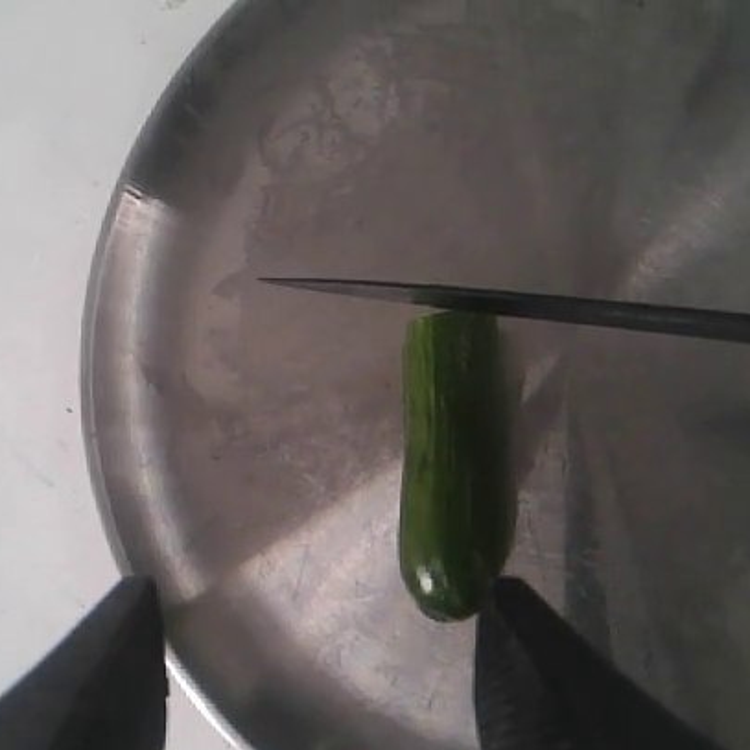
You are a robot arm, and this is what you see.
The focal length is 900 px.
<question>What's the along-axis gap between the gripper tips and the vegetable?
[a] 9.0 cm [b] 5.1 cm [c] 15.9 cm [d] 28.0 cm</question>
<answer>[a] 9.0 cm</answer>
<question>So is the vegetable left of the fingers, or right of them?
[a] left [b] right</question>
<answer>[b] right</answer>
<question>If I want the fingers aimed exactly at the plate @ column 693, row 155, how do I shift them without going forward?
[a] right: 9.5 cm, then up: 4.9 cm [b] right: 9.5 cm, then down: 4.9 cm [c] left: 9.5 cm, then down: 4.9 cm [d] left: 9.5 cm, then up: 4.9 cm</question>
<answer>[a] right: 9.5 cm, then up: 4.9 cm</answer>
